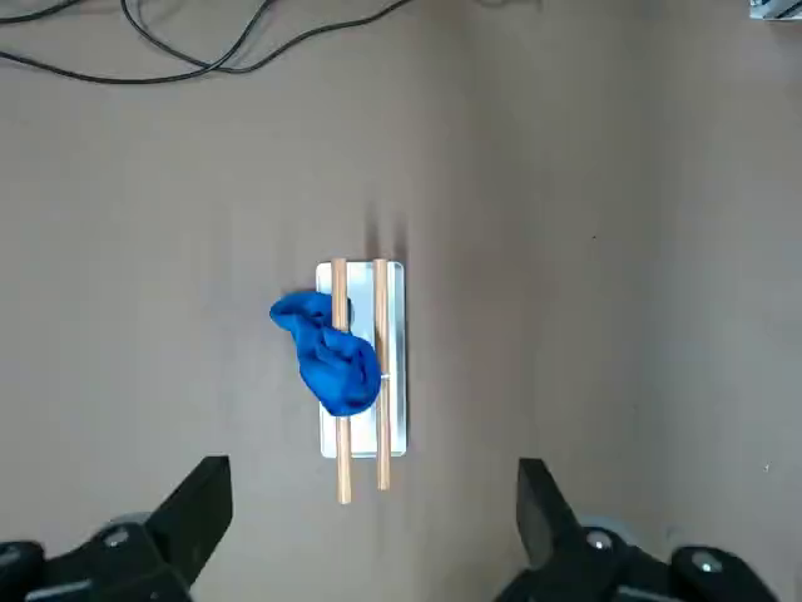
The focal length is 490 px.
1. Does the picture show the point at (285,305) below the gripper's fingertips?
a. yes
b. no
b
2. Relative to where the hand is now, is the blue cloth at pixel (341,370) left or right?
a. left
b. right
a
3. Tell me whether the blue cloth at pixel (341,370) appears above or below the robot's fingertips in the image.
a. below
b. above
b
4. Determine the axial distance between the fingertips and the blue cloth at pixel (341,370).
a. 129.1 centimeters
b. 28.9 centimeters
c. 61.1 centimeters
b
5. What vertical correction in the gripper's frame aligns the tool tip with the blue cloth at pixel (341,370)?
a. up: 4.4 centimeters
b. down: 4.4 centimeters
b
